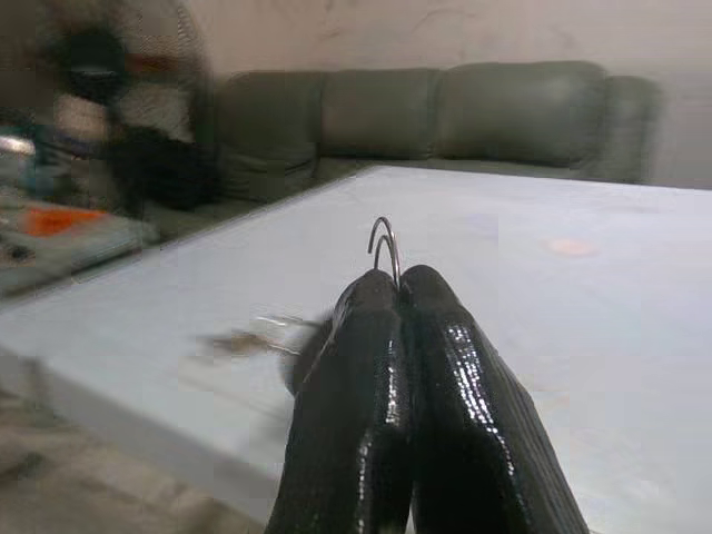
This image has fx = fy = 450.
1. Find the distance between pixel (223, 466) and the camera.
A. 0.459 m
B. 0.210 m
B
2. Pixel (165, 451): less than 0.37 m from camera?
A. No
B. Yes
B
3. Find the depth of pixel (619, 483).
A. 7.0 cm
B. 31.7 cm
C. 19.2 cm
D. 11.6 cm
C
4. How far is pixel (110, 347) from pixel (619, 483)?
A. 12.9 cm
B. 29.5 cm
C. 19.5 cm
B
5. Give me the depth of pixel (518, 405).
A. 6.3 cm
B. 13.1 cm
A
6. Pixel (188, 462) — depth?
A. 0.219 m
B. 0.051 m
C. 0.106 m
A
